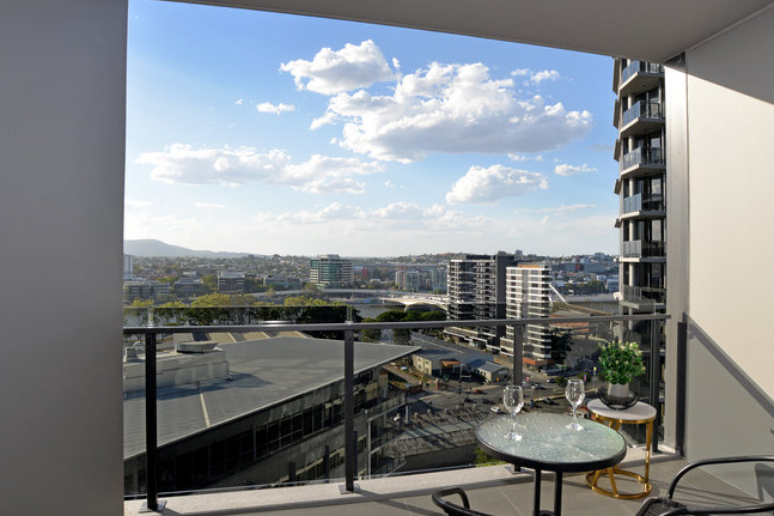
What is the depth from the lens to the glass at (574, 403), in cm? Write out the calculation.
Edge pixels: (575, 377), (575, 430)
Physical size across the line of sight ≈ 24.6 cm
Size in pixels = 430 − 377 = 53 px
Focal length ≈ 480 px
Depth = focal length × physical size ÷ size in pixels = 480 × 24.6 ÷ 53 = 222.8 cm
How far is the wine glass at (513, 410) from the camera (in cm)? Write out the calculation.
Edge pixels: (513, 384), (513, 440)
Physical size across the line of sight ≈ 24.3 cm
Size in pixels = 440 − 384 = 56 px
Depth = focal length × physical size ÷ size in pixels = 480 × 24.3 ÷ 56 = 208.3 cm
